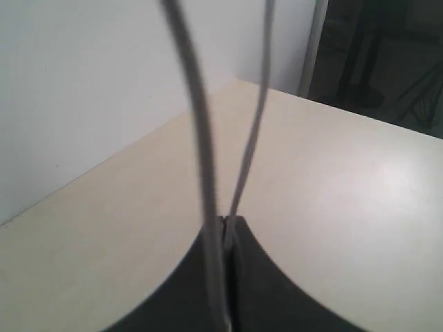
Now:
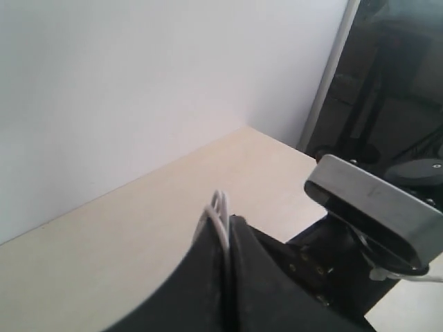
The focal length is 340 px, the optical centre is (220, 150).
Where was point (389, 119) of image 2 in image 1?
[387, 60]
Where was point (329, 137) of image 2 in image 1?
[328, 88]
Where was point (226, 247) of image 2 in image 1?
on the gripper
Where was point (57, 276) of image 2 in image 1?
[25, 284]
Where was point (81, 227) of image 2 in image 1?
[51, 221]
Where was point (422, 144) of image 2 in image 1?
[427, 79]
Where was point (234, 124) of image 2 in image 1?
[222, 79]
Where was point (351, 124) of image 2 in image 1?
[349, 70]
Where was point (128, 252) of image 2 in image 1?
[112, 241]
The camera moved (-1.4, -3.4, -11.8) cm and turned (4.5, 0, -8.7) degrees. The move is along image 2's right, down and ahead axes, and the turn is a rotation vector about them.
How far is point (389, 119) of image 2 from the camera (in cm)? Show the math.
Match in image 1: (387, 60)
Lens distortion: small
With the camera's turn undone = (387, 60) rotated by (-4.5, 0, 8.7) degrees = (394, 114)
Disparity in x = 394 − 389 = 5 px, too small to triangulate
Depth by eye ≈ 302.6 cm
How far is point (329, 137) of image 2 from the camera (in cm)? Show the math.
Match in image 1: (328, 88)
Lens distortion: small
With the camera's turn undone = (328, 88) rotated by (-4.5, 0, 8.7) degrees = (333, 132)
Disparity in y = 132 − 137 = -5 px, too small to triangulate
Depth by eye ≈ 268.7 cm
